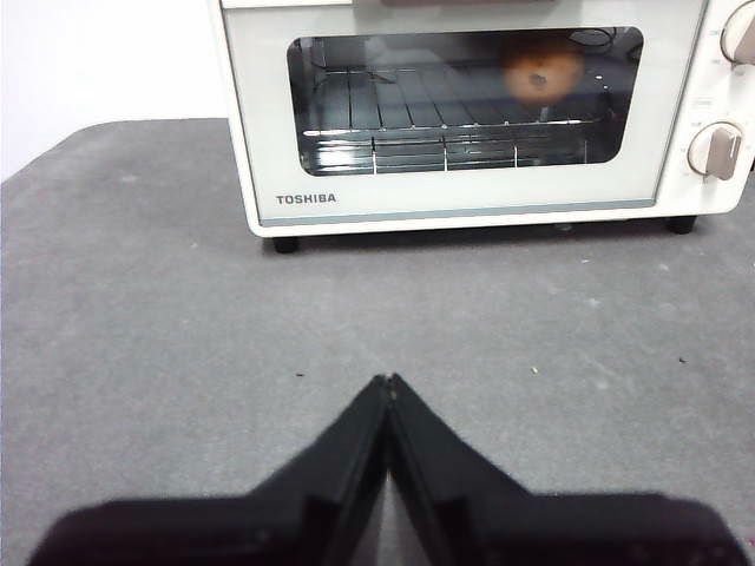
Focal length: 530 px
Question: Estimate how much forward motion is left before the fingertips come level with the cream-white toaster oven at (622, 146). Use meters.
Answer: 0.271

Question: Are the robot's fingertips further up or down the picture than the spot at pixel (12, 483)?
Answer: up

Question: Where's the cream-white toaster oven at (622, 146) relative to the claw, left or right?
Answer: right

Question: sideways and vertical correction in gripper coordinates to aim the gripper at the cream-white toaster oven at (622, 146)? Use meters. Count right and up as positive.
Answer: (0.160, 0.030)

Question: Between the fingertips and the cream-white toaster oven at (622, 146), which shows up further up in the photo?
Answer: the cream-white toaster oven at (622, 146)

